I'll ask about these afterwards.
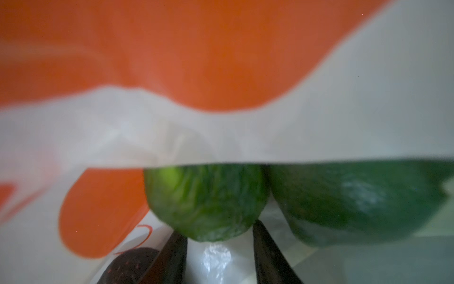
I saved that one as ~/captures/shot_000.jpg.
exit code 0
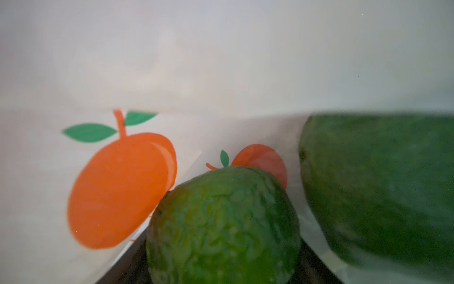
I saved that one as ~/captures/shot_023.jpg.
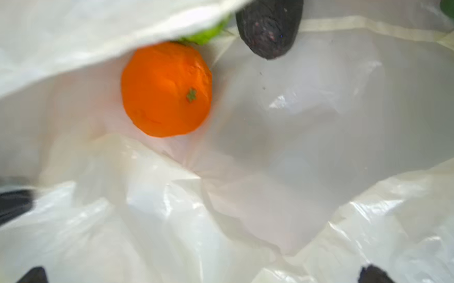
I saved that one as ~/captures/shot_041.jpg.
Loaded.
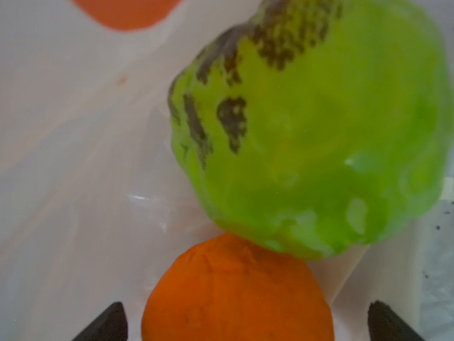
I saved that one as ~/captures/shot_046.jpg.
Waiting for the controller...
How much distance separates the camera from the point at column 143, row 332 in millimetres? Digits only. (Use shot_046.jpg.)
87
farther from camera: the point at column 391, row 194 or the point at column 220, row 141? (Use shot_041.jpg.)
point at column 220, row 141
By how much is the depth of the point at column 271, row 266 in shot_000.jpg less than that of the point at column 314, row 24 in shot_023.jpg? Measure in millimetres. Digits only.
44
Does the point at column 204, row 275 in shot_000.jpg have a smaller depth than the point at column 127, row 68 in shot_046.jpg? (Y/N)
Y
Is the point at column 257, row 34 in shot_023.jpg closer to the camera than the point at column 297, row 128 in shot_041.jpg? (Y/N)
Y
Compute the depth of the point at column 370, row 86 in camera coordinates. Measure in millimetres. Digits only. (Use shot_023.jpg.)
89
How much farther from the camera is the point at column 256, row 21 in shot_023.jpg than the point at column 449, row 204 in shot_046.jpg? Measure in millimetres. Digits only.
31
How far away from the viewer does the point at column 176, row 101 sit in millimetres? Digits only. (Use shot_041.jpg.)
253
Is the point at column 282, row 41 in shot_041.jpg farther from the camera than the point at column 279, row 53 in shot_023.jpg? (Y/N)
Y
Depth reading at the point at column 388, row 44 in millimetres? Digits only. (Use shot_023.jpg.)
87
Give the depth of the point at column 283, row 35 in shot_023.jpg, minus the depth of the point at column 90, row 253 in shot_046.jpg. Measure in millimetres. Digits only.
-74
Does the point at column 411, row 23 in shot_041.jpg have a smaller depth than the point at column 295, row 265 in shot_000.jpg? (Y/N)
N
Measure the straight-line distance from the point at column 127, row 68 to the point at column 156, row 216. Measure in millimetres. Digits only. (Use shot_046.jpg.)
88
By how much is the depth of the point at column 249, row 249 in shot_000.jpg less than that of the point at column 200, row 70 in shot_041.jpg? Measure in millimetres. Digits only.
145
